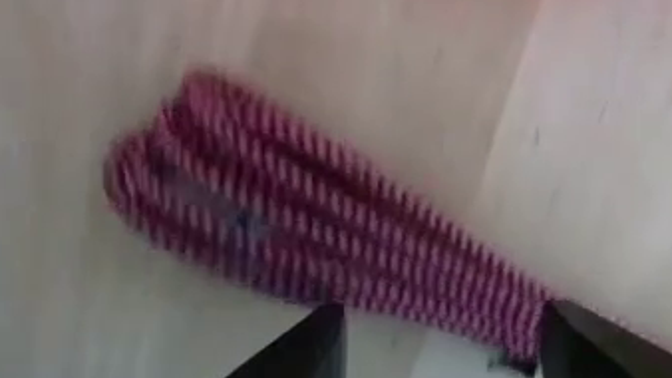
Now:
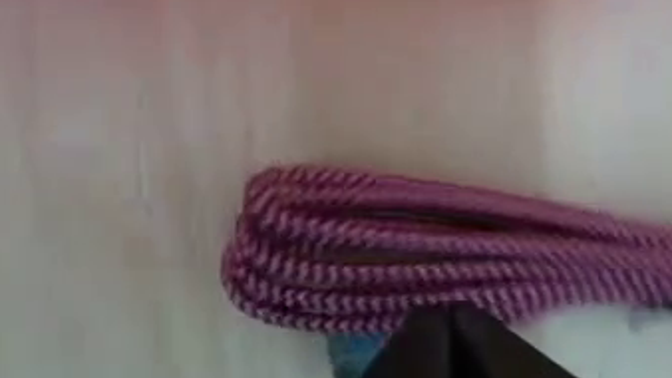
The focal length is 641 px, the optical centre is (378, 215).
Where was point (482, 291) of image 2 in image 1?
moved
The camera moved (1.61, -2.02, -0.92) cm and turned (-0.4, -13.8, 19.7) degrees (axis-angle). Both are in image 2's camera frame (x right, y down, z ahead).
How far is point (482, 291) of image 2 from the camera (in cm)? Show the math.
Same point in image 1: it moved, so can't triangulate
Estimated depth ≈ 11.7 cm
